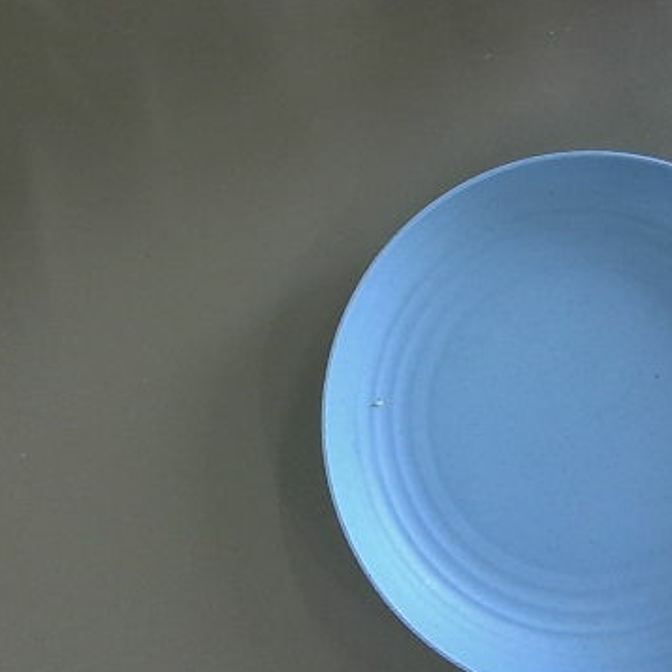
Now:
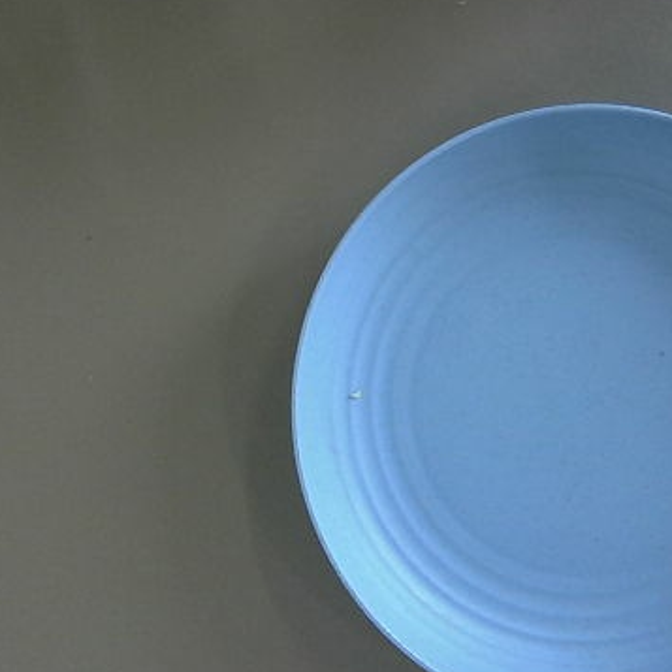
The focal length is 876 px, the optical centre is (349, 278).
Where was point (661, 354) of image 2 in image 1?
[656, 377]
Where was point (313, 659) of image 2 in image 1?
[334, 639]
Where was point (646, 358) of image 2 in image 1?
[642, 380]
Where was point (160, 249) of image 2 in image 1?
[211, 268]
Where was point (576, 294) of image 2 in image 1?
[580, 320]
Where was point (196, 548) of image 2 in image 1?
[233, 535]
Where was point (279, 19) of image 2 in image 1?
[322, 68]
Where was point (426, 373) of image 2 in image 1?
[443, 386]
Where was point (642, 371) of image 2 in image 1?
[638, 392]
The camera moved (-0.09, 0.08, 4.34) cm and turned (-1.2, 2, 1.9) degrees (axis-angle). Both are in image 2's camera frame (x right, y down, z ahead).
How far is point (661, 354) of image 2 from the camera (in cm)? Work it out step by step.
Match in image 1: (656, 377)
Lens distortion: small
Without the rotation = (656, 377) rotated by (1.2, -2, -1.9) degrees = (624, 348)
Shift in x = 624 - 661 = -37 px
Pixels from centre = 624 - 349 = 275 px
Depth = (focal length * move right - pixels from centre * move ahead) / shift = (876 * (-0.09) - 275 * 4.34) / (-37) = (-78.84 - 1193.5) / (-37) = -1272.34 / (-37) = 34.4 cm
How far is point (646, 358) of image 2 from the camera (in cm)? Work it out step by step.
Match in image 1: (642, 380)
Lens distortion: small
Without the rotation = (642, 380) rotated by (1.2, -2, -1.9) degrees = (611, 351)
Shift in x = 611 - 646 = -35 px
Pixels from centre = 611 - 349 = 262 px
Depth = (focal length * move right - pixels from centre * move ahead) / shift = (876 * (-0.09) - 262 * 4.34) / (-35) = (-78.84 - 1137.08) / (-35) = -1215.92 / (-35) = 34.7 cm
